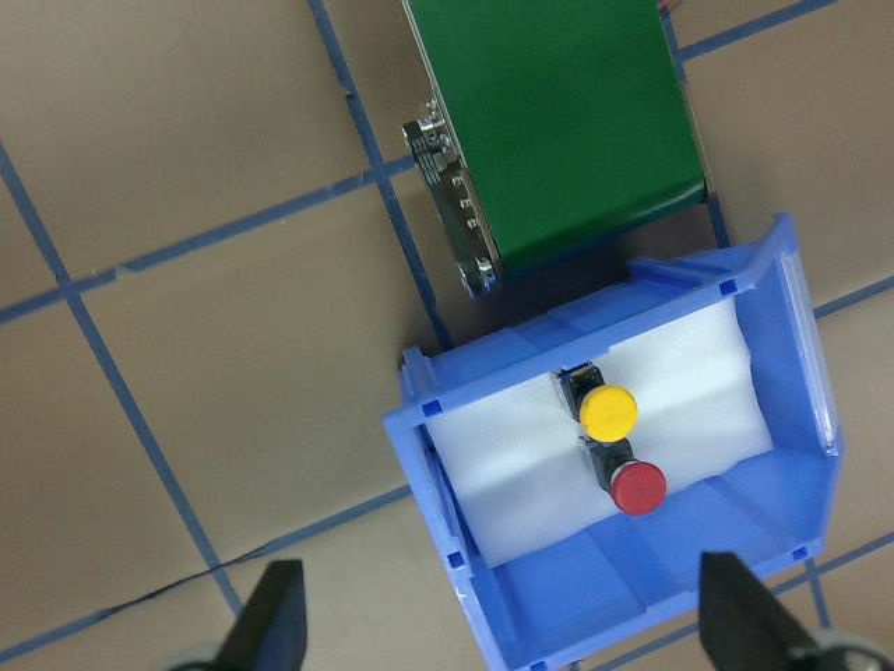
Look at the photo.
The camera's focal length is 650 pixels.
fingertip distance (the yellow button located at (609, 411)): 0.279 m
